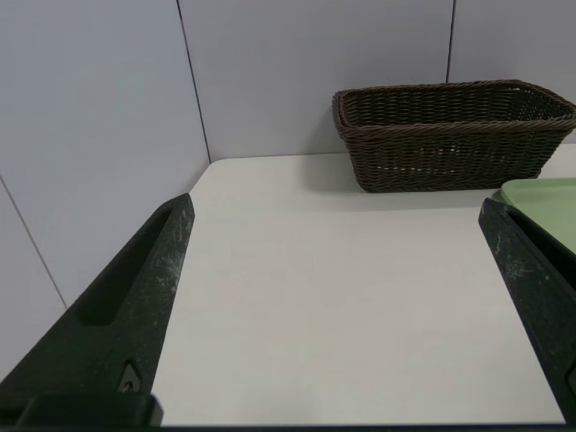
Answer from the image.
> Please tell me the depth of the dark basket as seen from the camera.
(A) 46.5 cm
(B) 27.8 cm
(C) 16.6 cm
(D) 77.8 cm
A
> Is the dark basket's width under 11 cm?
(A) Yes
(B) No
B
